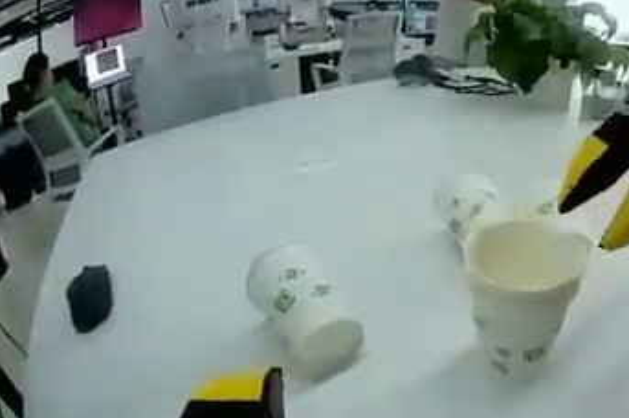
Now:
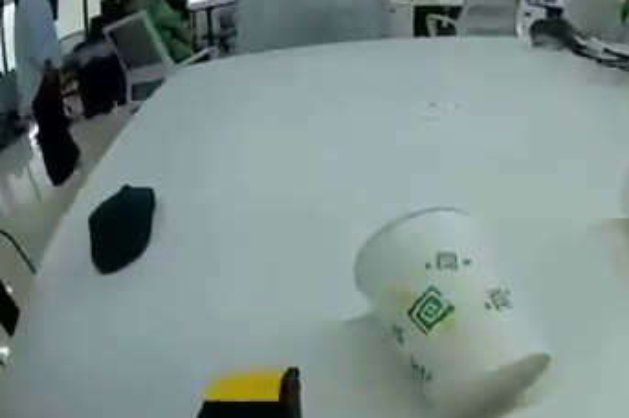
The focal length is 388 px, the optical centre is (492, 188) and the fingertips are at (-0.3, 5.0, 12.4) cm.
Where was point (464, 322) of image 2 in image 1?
[301, 306]
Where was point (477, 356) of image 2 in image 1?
[309, 322]
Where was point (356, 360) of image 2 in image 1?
[258, 349]
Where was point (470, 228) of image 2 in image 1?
[305, 251]
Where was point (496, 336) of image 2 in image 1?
[319, 311]
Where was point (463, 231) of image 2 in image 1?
[300, 254]
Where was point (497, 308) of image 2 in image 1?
[320, 295]
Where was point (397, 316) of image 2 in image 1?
[269, 310]
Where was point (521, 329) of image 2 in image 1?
[338, 306]
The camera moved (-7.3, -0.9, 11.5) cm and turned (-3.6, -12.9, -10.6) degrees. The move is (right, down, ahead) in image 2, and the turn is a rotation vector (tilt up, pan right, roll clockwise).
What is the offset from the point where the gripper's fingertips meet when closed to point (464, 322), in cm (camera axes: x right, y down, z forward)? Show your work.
Match in image 1: (301, 306)
Lens distortion: too large to triangulate
Depth by eye ~ 14.4 cm
Right of the camera ~ -1.1 cm
Down from the camera ~ 5.2 cm
From the fingertips = (right, down, depth) - fingertips = (-1.1, 5.2, 14.4) - (-0.3, 5.0, 12.4) = (-0.8, 0.2, 2.0) cm
Is that point where the fingertips would close? no
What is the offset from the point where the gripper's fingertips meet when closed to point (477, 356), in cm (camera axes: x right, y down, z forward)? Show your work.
Match in image 1: (309, 322)
Lens distortion: too large to triangulate
Depth by eye ~ 13.5 cm
Right of the camera ~ -0.5 cm
Down from the camera ~ 6.3 cm
From the fingertips = (right, down, depth) - fingertips = (-0.5, 6.3, 13.5) - (-0.3, 5.0, 12.4) = (-0.2, 1.3, 1.1) cm
Is that point where the fingertips would close? maybe
